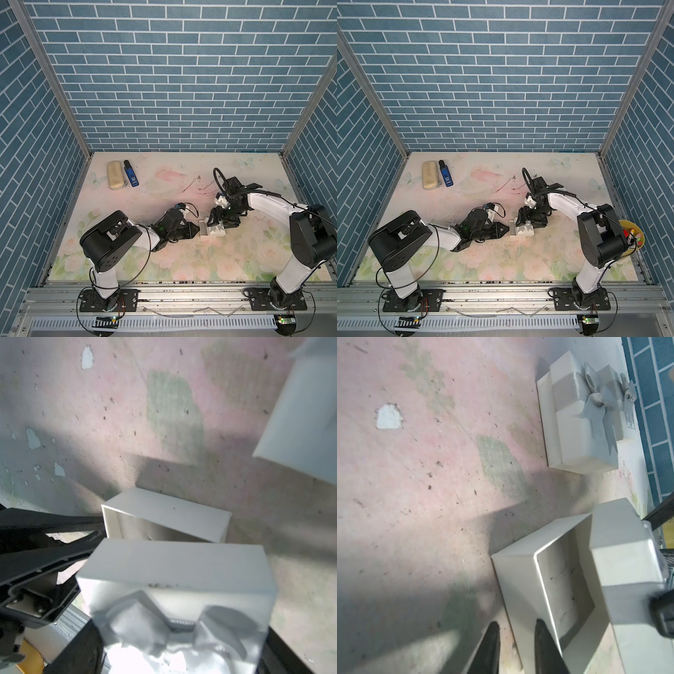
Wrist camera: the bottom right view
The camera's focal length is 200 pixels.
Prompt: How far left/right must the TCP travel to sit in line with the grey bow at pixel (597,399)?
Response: That's 6.2 centimetres to the right.

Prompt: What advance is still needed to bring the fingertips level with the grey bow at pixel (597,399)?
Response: I'd say 10.9 centimetres.

